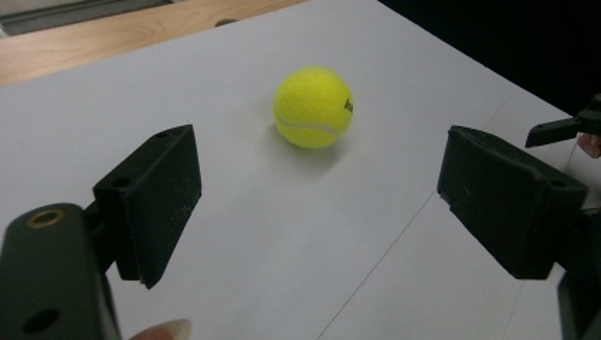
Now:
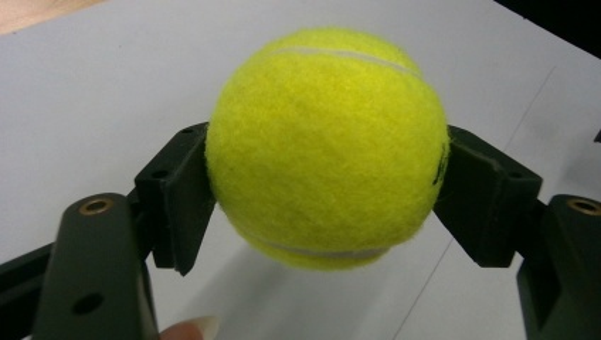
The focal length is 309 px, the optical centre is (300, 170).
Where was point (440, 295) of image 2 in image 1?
[416, 234]
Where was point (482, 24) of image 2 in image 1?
[454, 69]
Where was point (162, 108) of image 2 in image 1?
[228, 106]
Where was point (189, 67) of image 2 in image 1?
[244, 82]
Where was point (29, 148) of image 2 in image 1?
[144, 123]
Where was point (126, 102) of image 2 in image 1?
[204, 101]
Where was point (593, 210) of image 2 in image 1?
on the gripper
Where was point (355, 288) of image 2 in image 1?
[359, 224]
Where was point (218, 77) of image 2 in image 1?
[264, 90]
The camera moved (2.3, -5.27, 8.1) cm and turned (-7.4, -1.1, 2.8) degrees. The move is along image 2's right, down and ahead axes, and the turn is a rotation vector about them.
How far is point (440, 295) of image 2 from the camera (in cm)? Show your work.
Match in image 1: (416, 234)
Lens distortion: small
With the camera's turn undone = (416, 234) rotated by (7.4, 1.1, -2.8) degrees = (423, 188)
Disparity in y = 188 - 295 = -107 px
Pixels from centre = 188 - 170 = 18 px
Depth = (focal length * move down - pixels from centre * move ahead) / disparity = (309 * (-5.27) - 18 * 8.1) / (-107) = (-1628.43 - 145.8) / (-107) = -1774.23 / (-107) = 16.6 cm
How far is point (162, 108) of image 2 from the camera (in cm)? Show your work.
Match in image 1: (228, 106)
Lens distortion: small
With the camera's turn undone = (228, 106) rotated by (7.4, 1.1, -2.8) degrees = (228, 67)
Disparity in x = 228 - 162 = 66 px
Pixels from centre = 228 - 300 = -72 px
Depth = (focal length * move right - pixels from centre * move ahead) / disparity = (309 * 2.3 - (-72) * 8.1) / 66 = (710.7 - (-583.2)) / 66 = 1293.9 / 66 = 19.6 cm
